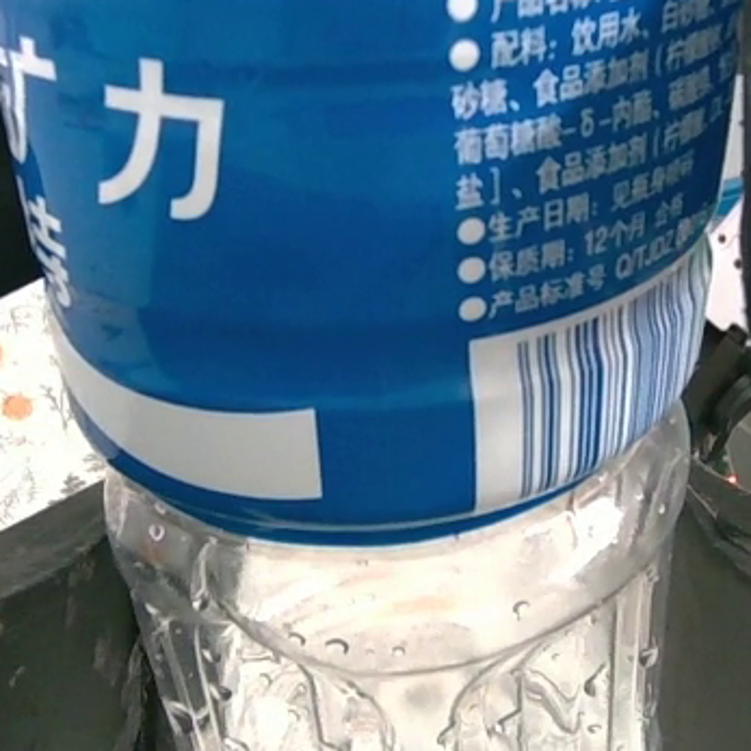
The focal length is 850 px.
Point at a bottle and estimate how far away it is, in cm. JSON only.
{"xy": [366, 74], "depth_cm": 5.3}
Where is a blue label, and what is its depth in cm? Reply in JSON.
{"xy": [371, 198], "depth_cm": 5.5}
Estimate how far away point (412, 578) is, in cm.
7.5
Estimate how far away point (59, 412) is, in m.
0.55
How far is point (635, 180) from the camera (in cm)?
6.2
